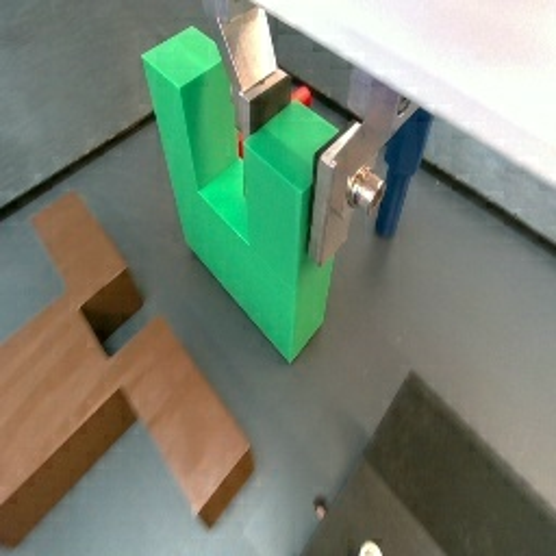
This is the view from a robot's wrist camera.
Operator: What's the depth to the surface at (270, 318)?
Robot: about 198 millimetres
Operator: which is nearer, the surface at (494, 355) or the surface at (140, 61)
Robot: the surface at (494, 355)
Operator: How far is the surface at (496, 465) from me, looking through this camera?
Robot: about 136 millimetres
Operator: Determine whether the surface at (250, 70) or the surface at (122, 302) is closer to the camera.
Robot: the surface at (250, 70)
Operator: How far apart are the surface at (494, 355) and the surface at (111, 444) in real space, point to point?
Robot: about 218 millimetres
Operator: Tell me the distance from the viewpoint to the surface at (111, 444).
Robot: about 178 millimetres
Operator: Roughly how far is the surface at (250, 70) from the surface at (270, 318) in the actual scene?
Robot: about 102 millimetres
